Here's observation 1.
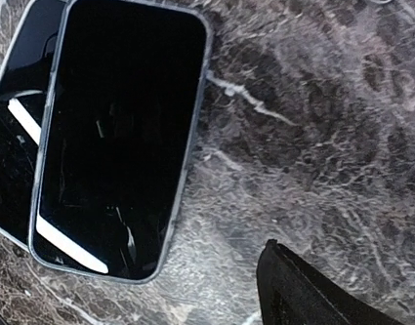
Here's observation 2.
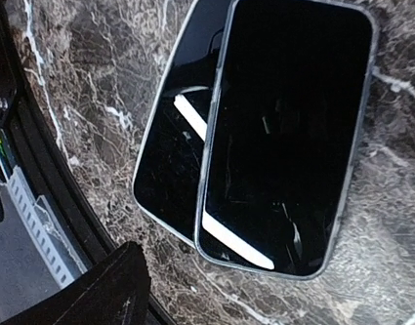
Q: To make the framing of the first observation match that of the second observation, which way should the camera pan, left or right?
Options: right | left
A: left
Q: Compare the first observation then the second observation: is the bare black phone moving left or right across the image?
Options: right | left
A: right
